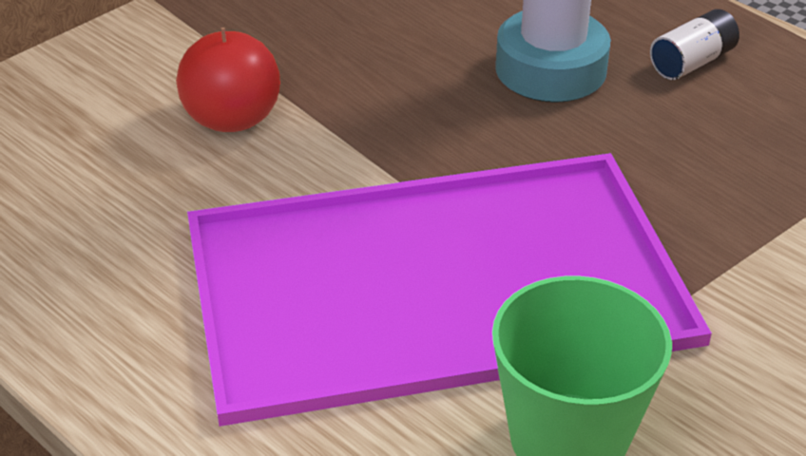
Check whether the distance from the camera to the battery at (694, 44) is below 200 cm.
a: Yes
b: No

a

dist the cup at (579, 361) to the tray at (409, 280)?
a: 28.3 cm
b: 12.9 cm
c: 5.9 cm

b

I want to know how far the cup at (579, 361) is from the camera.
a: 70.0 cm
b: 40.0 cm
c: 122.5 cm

a

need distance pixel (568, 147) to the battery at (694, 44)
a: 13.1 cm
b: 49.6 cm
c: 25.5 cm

a

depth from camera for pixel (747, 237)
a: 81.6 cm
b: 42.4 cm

a

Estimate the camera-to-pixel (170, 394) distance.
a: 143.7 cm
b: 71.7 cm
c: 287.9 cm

b

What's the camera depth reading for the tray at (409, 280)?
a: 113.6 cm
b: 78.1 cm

b

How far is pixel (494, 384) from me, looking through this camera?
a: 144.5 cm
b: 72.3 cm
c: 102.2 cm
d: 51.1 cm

b

